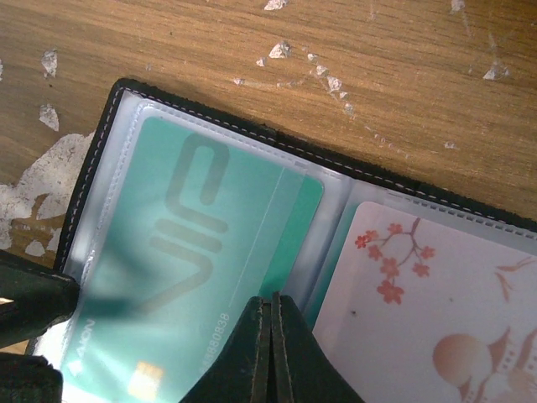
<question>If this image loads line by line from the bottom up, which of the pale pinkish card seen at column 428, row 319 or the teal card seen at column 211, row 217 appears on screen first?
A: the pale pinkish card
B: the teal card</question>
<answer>A: the pale pinkish card</answer>
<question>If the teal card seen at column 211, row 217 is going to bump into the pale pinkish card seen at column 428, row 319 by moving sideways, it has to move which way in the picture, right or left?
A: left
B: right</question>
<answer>B: right</answer>
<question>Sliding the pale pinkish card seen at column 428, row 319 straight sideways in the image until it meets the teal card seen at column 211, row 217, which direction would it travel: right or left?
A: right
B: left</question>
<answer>B: left</answer>
